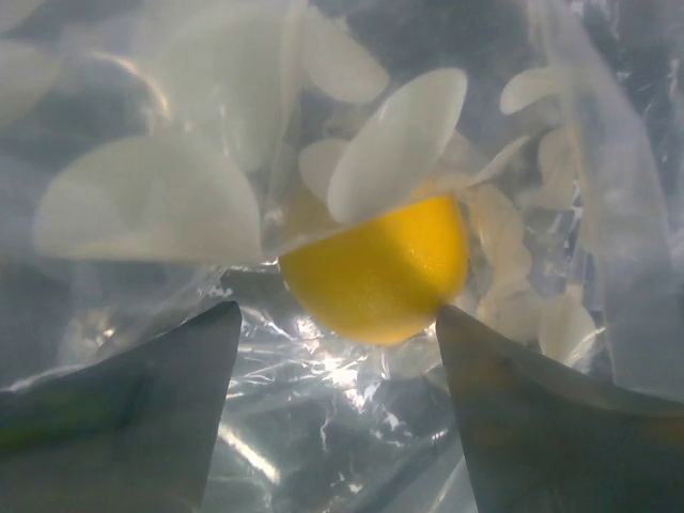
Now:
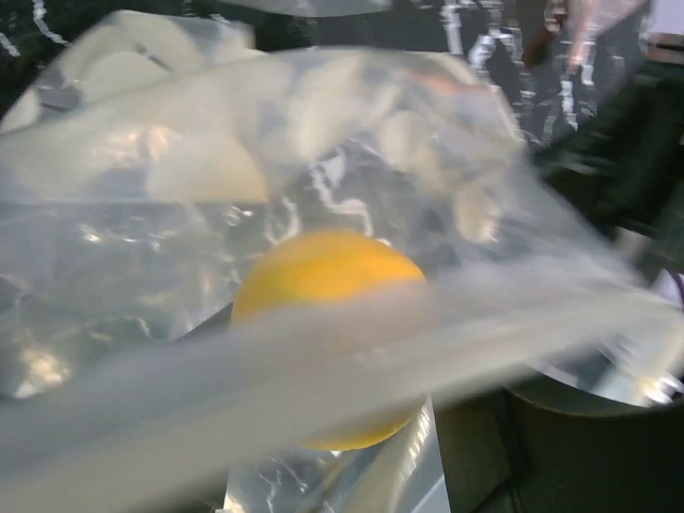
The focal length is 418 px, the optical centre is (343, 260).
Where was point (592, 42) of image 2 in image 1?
out of view
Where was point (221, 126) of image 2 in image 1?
[213, 130]
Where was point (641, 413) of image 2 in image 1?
on the gripper
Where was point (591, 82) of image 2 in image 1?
out of view
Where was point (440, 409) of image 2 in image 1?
on the gripper
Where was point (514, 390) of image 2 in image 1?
on the gripper
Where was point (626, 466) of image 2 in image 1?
on the gripper
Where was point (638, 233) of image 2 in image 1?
out of view
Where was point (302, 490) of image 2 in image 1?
out of view
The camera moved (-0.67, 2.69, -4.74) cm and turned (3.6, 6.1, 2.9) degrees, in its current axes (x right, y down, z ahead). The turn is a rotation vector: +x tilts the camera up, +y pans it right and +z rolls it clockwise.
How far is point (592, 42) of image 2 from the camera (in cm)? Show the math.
Match in image 1: out of view, so can't triangulate
Depth by eye ≈ 35.2 cm
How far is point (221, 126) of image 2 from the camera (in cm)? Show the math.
Match in image 1: (213, 130)
Lens distortion: small
Corrected for the turn = (213, 130) rotated by (-3.6, -6.1, -2.9) degrees = (159, 162)
Disparity in x = 159 - 221 = -62 px
Pixels from centre = 159 - 343 = -184 px
Depth = (focal length × move right - pixels from centre × move ahead) / disparity = (418 × (-0.67) - (-184) × (-4.74)) / (-62) = (-280.06 - 872.16) / (-62) = -1152.22 / (-62) = 18.6 cm
